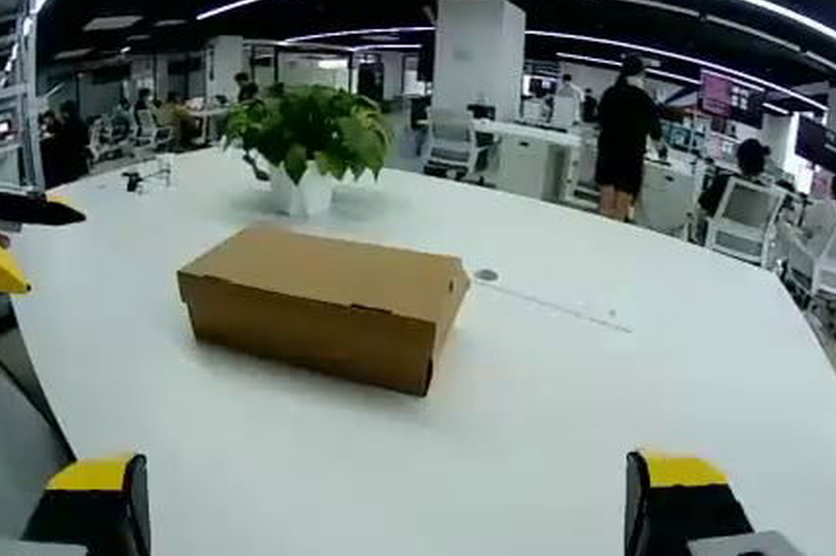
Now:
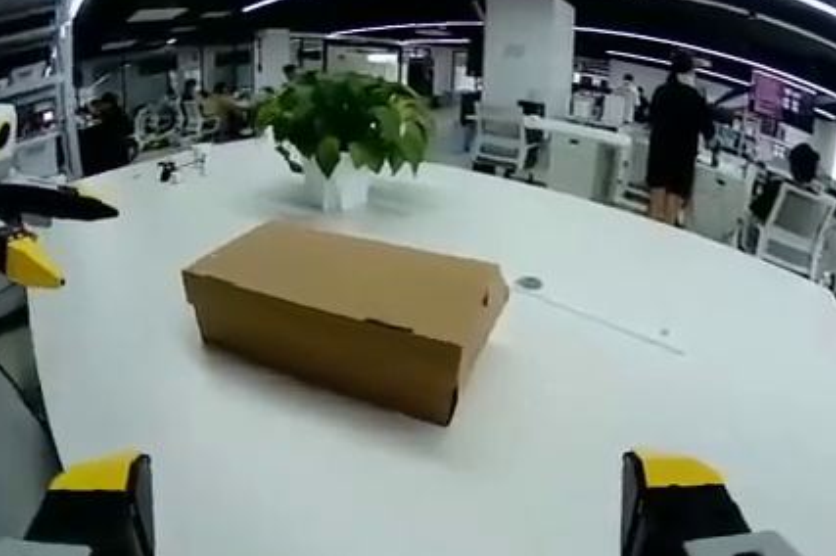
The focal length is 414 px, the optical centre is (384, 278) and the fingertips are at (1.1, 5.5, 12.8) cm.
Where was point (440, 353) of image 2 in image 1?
[417, 331]
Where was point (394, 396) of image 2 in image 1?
[375, 374]
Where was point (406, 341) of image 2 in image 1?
[386, 323]
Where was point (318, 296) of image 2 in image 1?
[304, 288]
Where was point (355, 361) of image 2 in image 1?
[338, 344]
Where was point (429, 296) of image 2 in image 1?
[403, 284]
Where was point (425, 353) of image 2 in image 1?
[404, 333]
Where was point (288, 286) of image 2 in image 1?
[276, 281]
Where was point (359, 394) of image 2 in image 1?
[342, 374]
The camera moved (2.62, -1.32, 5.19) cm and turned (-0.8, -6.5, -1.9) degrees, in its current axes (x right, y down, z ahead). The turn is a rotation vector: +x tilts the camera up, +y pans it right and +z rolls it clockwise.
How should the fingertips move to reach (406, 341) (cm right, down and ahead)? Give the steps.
Match in image 1: (386, 323)
Lens distortion: small
Without the rotation = (386, 323) rotated by (0.8, 6.5, 1.9) degrees = (432, 318)
Shift in x = 432 - 406 = 26 px
Pixels from centre = 432 - 384 = 48 px
Depth = (focal length × move right - pixels from centre × move ahead) / shift = (414 × 2.62 - 48 × 5.19) / 26 = (1084.68 - 249.12) / 26 = 835.56 / 26 = 32.1 cm
Right of the camera = (x - centre x) × depth / focal length = (406 - 384) × 32.1 / 414 = 1.7 cm
Down from the camera = (y - centre y) × depth / focal length = (341 - 278) × 32.1 / 414 = 4.9 cm
Offset = (right, down, depth) - fingertips = (1.7, 4.9, 32.1) - (1.1, 5.5, 12.8) = (0.6, -0.6, 19.3) cm
Between the fingers? no
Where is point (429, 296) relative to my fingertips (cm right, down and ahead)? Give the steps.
Match in image 1: (403, 284)
Lens distortion: small
Without the rotation = (403, 284) rotated by (0.8, 6.5, 1.9) degrees = (450, 280)
Shift in x = 450 - 429 = 21 px
Pixels from centre = 450 - 384 = 66 px
Depth = (focal length × move right - pixels from centre × move ahead) / shift = (414 × 2.62 - 66 × 5.19) / 21 = (1084.68 - 342.54) / 21 = 742.14 / 21 = 35.3 cm
Right of the camera = (x - centre x) × depth / focal length = (429 - 384) × 35.3 / 414 = 3.8 cm
Down from the camera = (y - centre y) × depth / focal length = (296 - 278) × 35.3 / 414 = 1.5 cm
Offset = (right, down, depth) - fingertips = (3.8, 1.5, 35.3) - (1.1, 5.5, 12.8) = (2.7, -4.0, 22.5) cm
Between the fingers? no
